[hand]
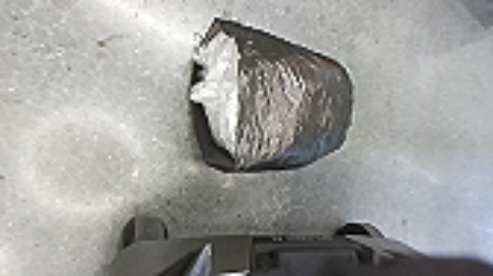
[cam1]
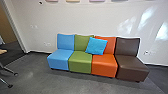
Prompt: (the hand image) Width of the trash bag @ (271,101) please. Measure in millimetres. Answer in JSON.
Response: {"estimate_mm": 332}

